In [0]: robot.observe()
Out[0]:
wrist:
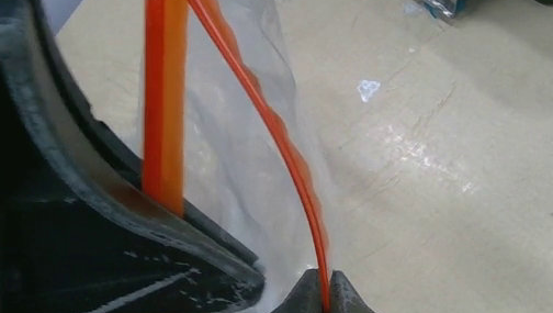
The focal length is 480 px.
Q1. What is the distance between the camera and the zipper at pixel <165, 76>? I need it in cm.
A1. ~12 cm

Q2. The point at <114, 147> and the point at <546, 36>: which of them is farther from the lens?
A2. The point at <546, 36>

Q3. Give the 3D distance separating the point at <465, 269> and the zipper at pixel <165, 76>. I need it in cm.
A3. ~23 cm

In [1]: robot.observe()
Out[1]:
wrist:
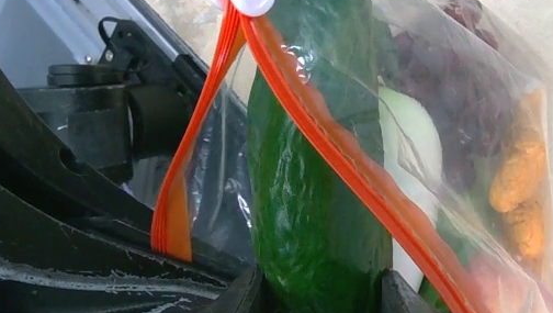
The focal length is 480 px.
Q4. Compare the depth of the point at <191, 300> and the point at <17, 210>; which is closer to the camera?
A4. The point at <17, 210>

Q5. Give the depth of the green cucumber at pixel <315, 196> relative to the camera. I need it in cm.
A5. ~11 cm

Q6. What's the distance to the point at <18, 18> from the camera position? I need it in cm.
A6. ~55 cm

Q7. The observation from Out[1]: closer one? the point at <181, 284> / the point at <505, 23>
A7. The point at <181, 284>

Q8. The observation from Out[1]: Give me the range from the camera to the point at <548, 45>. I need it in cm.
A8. ~27 cm

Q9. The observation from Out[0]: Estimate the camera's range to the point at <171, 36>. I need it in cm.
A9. ~12 cm

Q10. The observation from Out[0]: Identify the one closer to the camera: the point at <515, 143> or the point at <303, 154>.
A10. The point at <515, 143>

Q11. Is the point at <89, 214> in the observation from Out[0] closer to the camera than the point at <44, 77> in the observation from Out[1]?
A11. Yes

